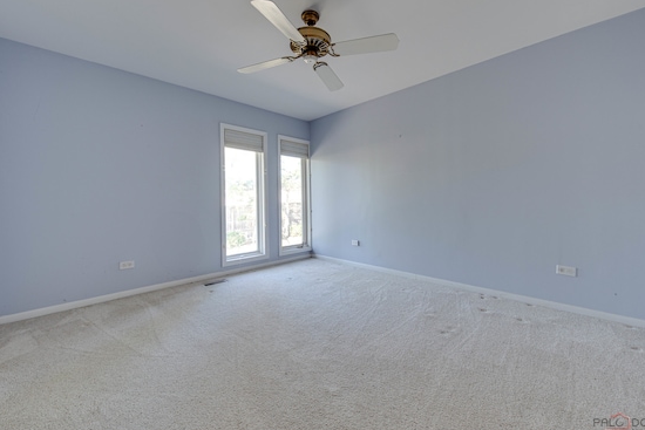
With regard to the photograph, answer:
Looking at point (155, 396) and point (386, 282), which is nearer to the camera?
point (155, 396)

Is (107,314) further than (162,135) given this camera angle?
No

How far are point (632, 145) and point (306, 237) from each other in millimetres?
4384

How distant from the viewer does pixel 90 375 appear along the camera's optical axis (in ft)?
6.15

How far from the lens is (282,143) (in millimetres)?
4864

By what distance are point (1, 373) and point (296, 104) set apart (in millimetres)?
4080

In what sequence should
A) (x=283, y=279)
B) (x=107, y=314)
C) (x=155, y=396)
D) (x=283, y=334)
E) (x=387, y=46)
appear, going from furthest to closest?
(x=283, y=279) > (x=107, y=314) > (x=283, y=334) > (x=387, y=46) > (x=155, y=396)

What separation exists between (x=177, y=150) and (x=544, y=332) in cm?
438

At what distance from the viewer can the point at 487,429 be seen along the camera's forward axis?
4.49 ft

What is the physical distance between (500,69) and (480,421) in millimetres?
3232

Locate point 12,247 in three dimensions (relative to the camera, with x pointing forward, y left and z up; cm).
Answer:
(269, 287, -30)

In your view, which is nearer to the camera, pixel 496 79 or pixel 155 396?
pixel 155 396

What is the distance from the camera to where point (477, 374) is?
70.3 inches

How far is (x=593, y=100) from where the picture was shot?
7.87ft

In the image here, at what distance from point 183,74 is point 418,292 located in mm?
3842

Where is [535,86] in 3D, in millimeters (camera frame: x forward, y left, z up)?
(2701, -2168, 1317)

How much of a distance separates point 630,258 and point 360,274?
9.10ft

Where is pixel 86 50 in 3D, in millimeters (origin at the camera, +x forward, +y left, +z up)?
(2804, 2365, 1658)

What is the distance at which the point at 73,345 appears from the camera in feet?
7.42

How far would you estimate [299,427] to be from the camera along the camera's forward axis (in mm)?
1422

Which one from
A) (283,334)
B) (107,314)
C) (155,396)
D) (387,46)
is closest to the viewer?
(155,396)

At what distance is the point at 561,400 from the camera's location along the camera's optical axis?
60.4 inches

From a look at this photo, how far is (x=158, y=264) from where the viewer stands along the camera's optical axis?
3571mm
